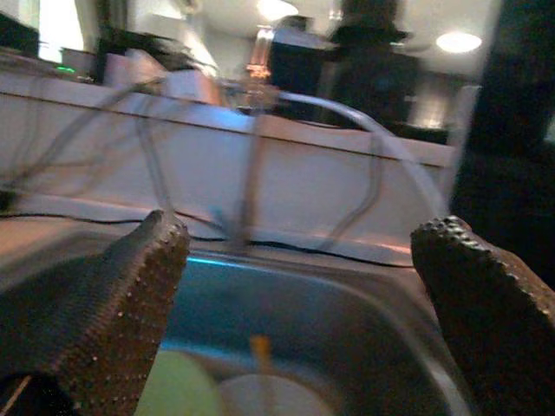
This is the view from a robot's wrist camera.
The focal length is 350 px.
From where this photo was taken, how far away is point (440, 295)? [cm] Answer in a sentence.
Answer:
The z-distance from the camera to point (440, 295) is 8.6 cm.
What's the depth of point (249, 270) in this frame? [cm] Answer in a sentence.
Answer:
The scene depth at point (249, 270) is 54.9 cm.
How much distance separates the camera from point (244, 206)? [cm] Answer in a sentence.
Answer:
Seen from the camera, point (244, 206) lies at a depth of 59.2 cm.
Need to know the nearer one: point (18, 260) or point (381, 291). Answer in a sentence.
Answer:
Between point (381, 291) and point (18, 260), the nearer to the camera turns out to be point (18, 260).
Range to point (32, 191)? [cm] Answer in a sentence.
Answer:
The photo places point (32, 191) at a depth of 59.5 cm.
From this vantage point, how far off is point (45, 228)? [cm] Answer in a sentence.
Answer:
The estimated depth of point (45, 228) from the camera is 55.0 cm.
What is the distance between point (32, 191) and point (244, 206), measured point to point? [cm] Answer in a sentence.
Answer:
Measured point to point, point (32, 191) and point (244, 206) are 36.7 cm apart.
